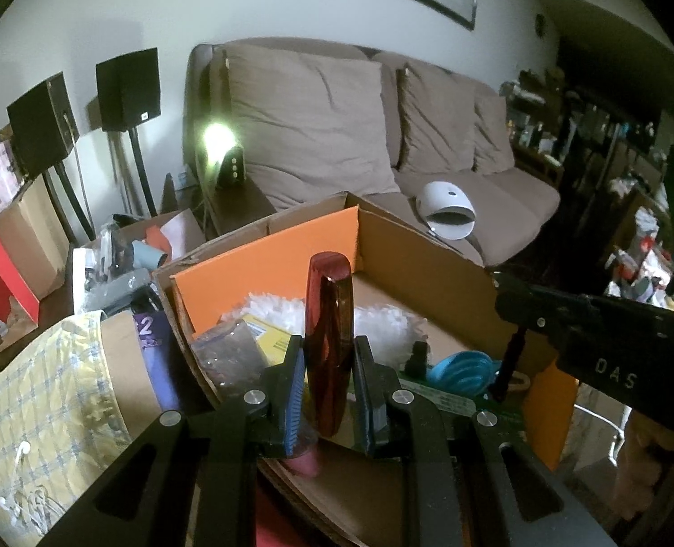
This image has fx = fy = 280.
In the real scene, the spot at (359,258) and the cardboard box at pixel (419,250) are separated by 9.5cm, point to point.
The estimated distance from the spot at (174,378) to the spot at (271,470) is 16.2cm.
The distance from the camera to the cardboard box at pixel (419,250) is 30.2cm.
